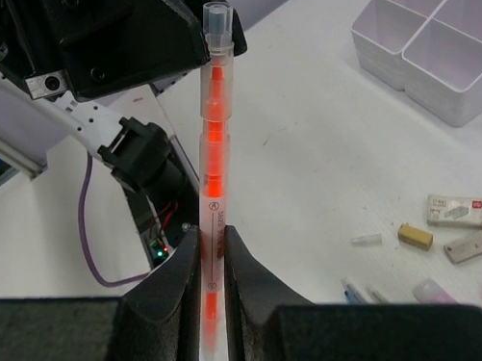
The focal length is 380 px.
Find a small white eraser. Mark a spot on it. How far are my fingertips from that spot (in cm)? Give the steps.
Where the fingertips would meet: at (212, 227), depth: about 14.9 cm
Small white eraser: at (464, 212), depth: about 39.3 cm
Ahead = object depth - fingertip depth = 39.3 - 14.9 = 24.4 cm
Right of the fingertips: about 26.2 cm
Down from the fingertips: about 1.4 cm
Distance = sqrt(ahead^2 + right^2 + down^2) = sqrt(24.4^2 + 26.2^2 + 1.4^2) = 35.8 cm
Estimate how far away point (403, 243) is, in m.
0.419
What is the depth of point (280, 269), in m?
0.467
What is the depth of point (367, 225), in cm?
44.7
